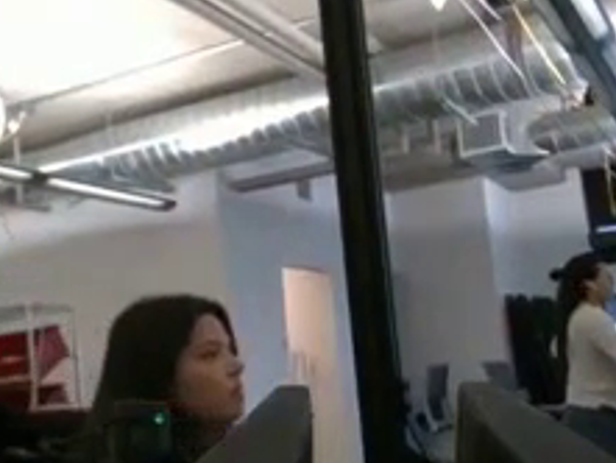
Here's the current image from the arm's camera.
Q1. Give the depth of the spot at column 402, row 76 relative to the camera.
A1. Approximately 4.66 m.

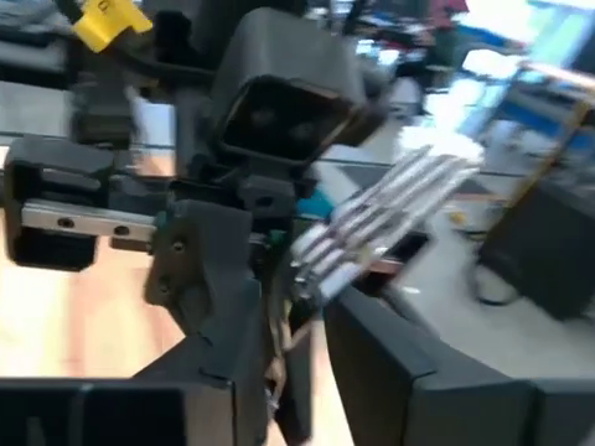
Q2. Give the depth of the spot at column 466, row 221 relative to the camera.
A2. Approximately 3.10 m.

